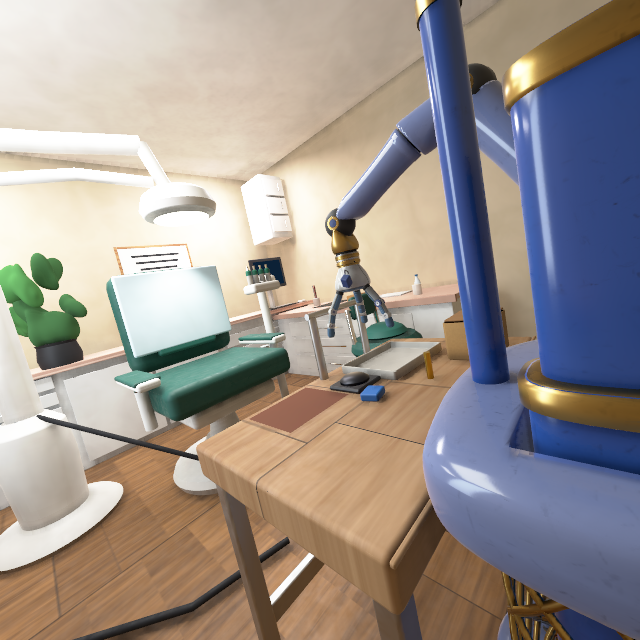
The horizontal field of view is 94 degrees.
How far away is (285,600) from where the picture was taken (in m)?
0.85

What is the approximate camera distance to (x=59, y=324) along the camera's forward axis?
2.38 metres

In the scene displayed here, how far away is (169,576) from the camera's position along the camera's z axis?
4.261 feet

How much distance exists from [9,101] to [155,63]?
1174mm

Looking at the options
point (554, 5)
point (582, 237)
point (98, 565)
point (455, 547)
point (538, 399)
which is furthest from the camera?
point (554, 5)

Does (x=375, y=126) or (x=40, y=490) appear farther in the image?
(x=375, y=126)

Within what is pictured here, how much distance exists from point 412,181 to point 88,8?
2.68 m

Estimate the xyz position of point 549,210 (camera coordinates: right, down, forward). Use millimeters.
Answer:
(203, -97, 261)

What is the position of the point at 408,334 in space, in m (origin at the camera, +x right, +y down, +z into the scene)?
(0.647, 0.106, 2.150)

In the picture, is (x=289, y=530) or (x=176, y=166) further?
(x=176, y=166)

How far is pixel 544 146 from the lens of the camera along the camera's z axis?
0.25 metres

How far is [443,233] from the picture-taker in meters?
2.95

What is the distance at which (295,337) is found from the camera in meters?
3.74

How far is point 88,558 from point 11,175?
82.94 inches

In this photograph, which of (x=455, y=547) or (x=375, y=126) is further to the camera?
(x=375, y=126)

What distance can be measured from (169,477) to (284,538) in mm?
1195

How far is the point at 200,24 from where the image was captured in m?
1.96

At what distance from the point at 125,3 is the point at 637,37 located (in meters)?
2.64

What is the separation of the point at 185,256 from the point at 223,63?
89.76 inches

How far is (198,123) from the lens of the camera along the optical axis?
3.00m

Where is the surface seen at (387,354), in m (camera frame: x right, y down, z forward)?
(0.255, 0.130, 1.112)

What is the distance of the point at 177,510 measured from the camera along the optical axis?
5.645ft

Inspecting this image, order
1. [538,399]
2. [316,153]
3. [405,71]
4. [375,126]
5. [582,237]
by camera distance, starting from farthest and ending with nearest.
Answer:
[316,153], [375,126], [405,71], [538,399], [582,237]
